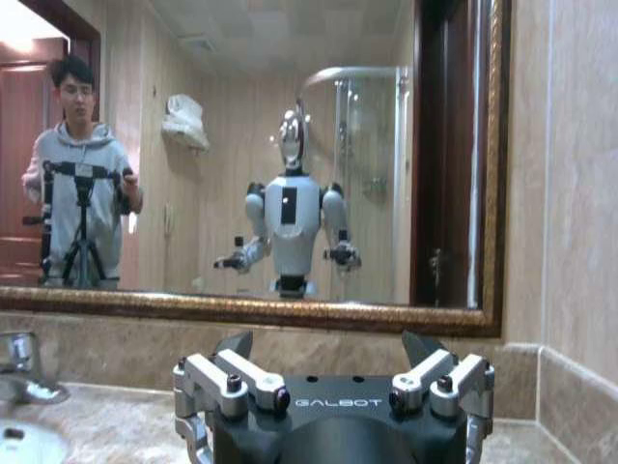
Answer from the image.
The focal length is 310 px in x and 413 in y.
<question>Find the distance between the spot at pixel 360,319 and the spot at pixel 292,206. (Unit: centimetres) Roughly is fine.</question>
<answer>Approx. 91 centimetres.</answer>
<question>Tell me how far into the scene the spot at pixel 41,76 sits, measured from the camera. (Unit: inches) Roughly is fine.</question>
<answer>Approx. 91 inches.</answer>
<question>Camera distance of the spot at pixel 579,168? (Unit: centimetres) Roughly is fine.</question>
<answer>Approx. 59 centimetres.</answer>
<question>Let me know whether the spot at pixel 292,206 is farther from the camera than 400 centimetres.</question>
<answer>No.</answer>
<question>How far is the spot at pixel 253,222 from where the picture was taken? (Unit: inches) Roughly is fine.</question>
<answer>Approx. 65 inches.</answer>
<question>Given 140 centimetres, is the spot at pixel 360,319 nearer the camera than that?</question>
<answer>Yes.</answer>
